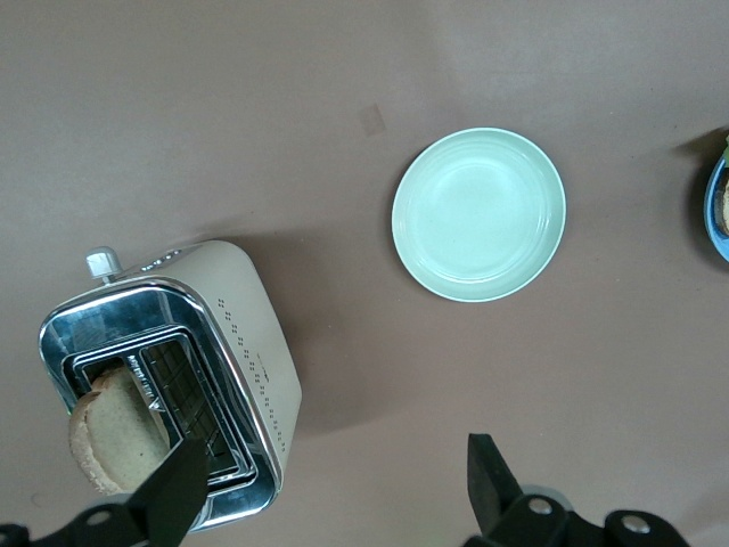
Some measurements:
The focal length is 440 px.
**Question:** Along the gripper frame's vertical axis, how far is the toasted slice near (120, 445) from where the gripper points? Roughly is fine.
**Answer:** down 9 centimeters

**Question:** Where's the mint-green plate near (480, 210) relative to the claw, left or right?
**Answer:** right

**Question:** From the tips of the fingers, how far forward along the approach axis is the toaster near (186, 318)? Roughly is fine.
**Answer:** around 19 centimeters

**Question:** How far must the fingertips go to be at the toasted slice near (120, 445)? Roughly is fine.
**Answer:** around 29 centimeters

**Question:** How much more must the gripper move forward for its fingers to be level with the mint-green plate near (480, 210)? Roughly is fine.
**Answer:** around 36 centimeters

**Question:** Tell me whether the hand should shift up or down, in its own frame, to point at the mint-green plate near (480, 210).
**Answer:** up

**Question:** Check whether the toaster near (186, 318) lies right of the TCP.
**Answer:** no

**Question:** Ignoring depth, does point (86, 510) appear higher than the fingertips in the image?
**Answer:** no

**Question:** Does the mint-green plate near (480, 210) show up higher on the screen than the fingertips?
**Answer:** yes

